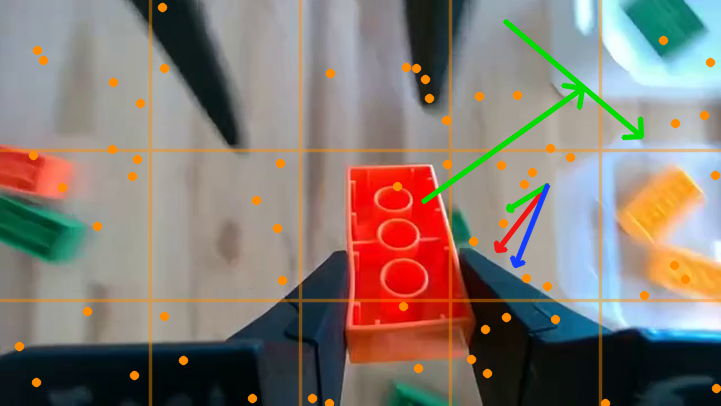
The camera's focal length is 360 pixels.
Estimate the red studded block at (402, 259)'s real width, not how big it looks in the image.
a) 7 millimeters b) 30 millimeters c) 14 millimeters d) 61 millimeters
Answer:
b)
